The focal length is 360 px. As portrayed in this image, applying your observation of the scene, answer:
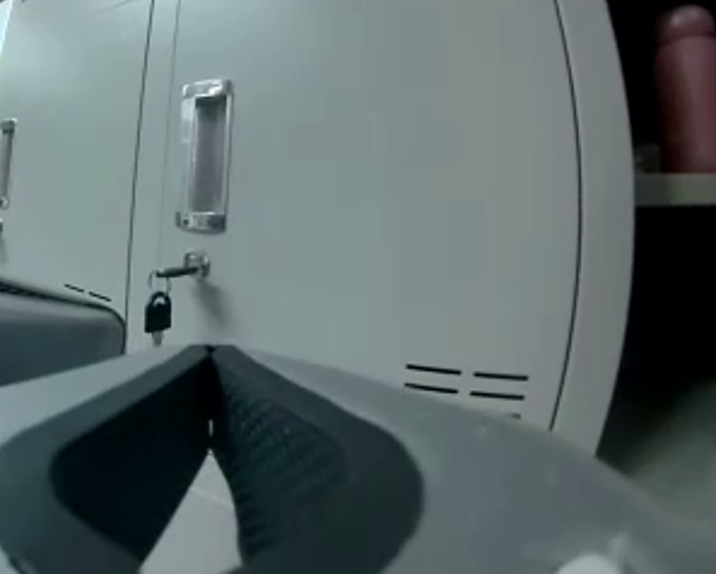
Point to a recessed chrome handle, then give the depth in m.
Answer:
(206, 153), 0.220 m

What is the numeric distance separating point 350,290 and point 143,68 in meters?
0.233

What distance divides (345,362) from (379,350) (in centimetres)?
2.1

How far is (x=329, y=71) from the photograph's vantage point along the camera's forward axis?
0.648 ft

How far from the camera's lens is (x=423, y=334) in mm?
218

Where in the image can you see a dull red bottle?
[697,90]

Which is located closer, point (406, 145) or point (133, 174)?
point (406, 145)

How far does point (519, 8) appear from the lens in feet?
0.573

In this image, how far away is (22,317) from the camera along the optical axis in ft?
0.252

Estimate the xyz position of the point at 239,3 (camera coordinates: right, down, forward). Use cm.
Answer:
(-7.0, -19.6, 19.5)

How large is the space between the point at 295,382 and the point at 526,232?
6.03 inches

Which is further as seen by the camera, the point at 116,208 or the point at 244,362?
the point at 116,208

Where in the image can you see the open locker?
(707, 268)

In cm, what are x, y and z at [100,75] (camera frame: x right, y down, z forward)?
(-21.8, -17.7, 22.4)

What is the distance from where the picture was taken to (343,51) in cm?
19.4

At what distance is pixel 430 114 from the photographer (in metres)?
0.195

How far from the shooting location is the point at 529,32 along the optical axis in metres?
0.177

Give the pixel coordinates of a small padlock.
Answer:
(157, 312)

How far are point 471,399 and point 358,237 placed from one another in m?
0.109

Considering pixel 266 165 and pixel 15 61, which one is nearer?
pixel 266 165

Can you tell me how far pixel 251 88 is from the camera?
0.207 metres
